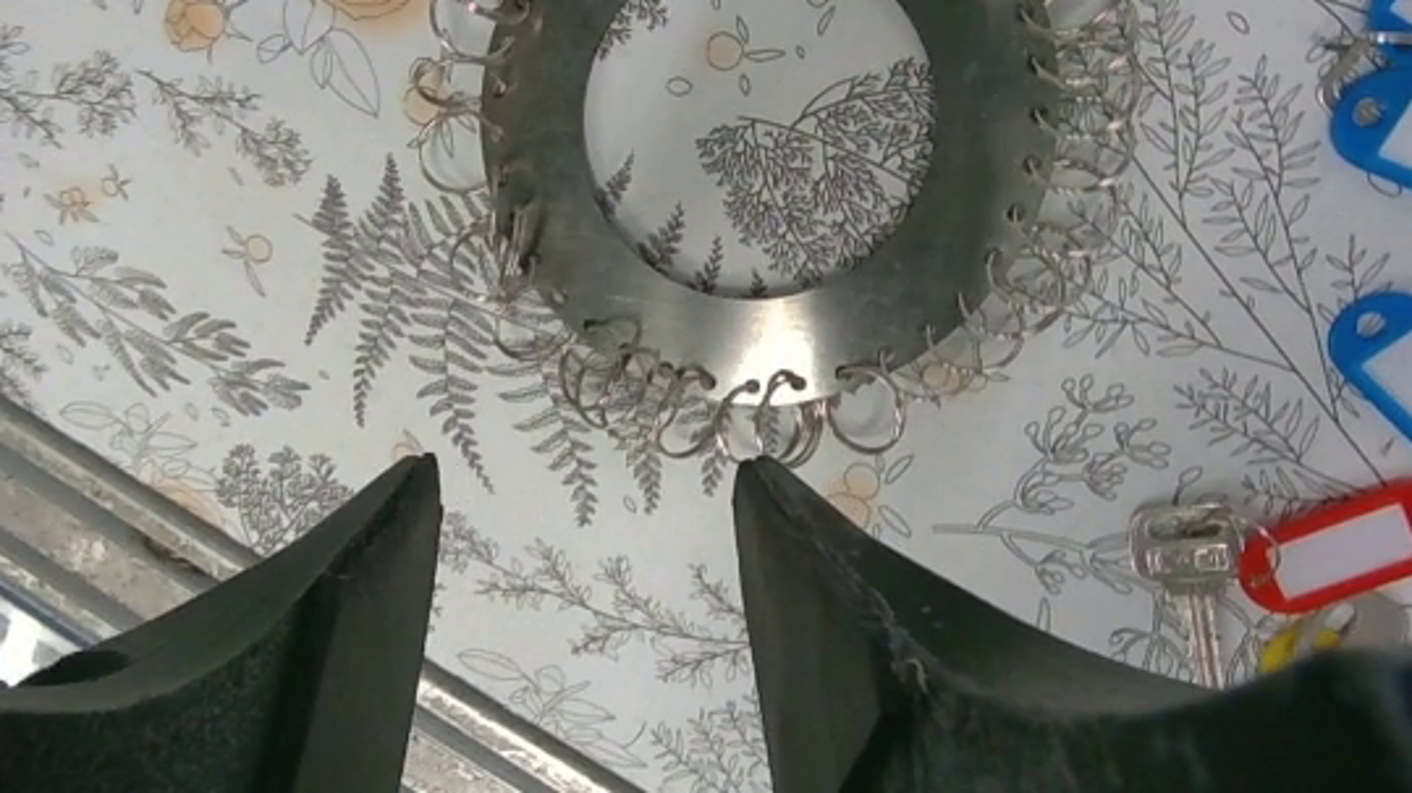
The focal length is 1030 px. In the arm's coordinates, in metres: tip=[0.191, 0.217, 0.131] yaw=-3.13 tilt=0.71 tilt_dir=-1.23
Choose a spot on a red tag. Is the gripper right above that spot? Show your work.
Red tag: pixel (1332, 553)
Spot straight below the gripper: (722, 327)
Offset right in the picture ≈ 0.143 m
Offset up in the picture ≈ -0.048 m
Picture right, in the arm's axes = (cos(yaw), sin(yaw)) = (cos(-3.13), sin(-3.13)) = (-1.000, -0.012)
Picture up, in the arm's axes = (-sin(yaw), cos(yaw)) = (0.012, -1.000)
Move = offset right × picture right + offset up × picture up = 0.143 × (-1.000, -0.012) + (-0.048) × (0.012, -1.000) = (-0.144, 0.046) m
Target = tip + move = (0.191, 0.217) + (-0.144, 0.046) = (0.047, 0.263) m
Length of the move = √((-0.144)² + 0.046²) = 0.151 m
Lined up (within 0.02 m)? 0.151 ≥ 0.02, so no
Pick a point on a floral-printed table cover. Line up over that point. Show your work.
Floral-printed table cover: pixel (87, 113)
Spot straight below the gripper: (722, 327)
Offset right in the picture ≈ -0.189 m
Offset up in the picture ≈ 0.056 m
Picture right, in the arm's axes = (cos(yaw), sin(yaw)) = (cos(-3.13), sin(-3.13)) = (-1.000, -0.012)
Picture up, in the arm's axes = (-sin(yaw), cos(yaw)) = (0.012, -1.000)
Move = offset right × picture right + offset up × picture up = -0.189 × (-1.000, -0.012) + 0.056 × (0.012, -1.000) = (0.190, -0.054) m
Target = tip + move = (0.191, 0.217) + (0.190, -0.054) = (0.381, 0.163) m
Length of the move = √(0.190² + (-0.054)²) = 0.198 m
Lined up before moving (within 0.02 m)? 0.198 ≥ 0.02, so no
